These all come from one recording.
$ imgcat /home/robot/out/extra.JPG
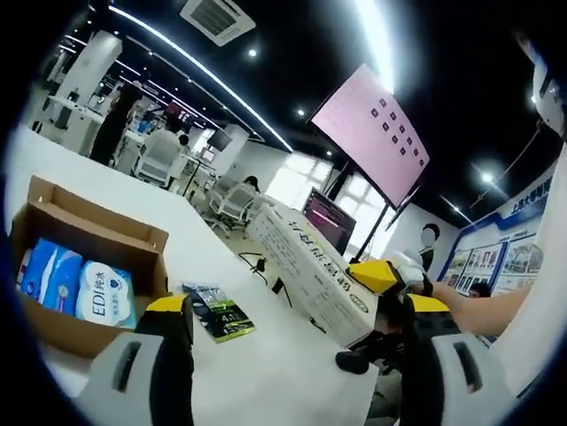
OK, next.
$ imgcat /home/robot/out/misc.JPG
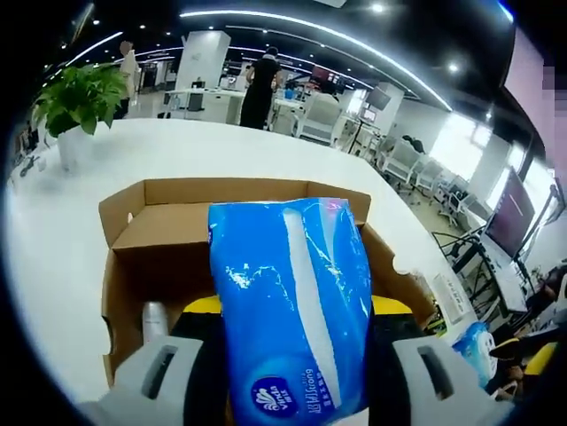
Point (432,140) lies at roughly 370.8 cm from the camera.
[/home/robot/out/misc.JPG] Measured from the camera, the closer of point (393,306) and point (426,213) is point (393,306).
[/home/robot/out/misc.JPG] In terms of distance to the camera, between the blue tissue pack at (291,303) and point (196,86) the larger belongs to point (196,86).
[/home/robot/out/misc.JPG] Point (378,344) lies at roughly 5.8 cm from the camera.
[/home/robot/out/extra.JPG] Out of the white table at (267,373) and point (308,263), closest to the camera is point (308,263).
